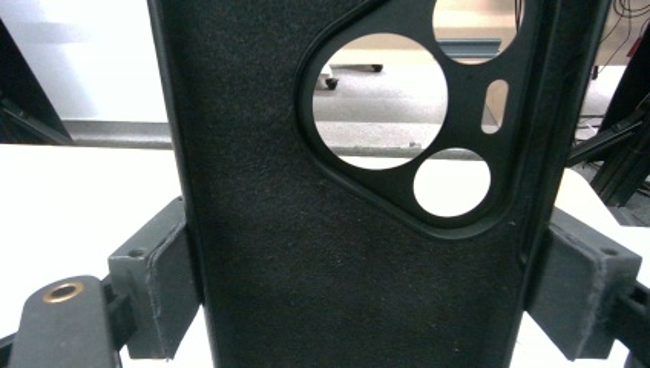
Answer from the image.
Looking through the camera, the spot at pixel column 40, row 246 is about 9.5 inches away.
Of the spot at pixel column 476, row 45 and the spot at pixel column 103, row 82, the shallower in depth is the spot at pixel column 476, row 45.
From the lens, the spot at pixel column 91, row 267 is about 8.8 inches away.
From the lens, the spot at pixel column 601, row 190 is about 43.4 inches away.
Going straight from the spot at pixel column 40, row 246 to the spot at pixel column 601, row 190 covers 56.0 inches.
The estimated depth of the spot at pixel column 223, row 241 from the camera is 2.9 inches.
The depth of the spot at pixel column 595, row 186 is 43.8 inches.
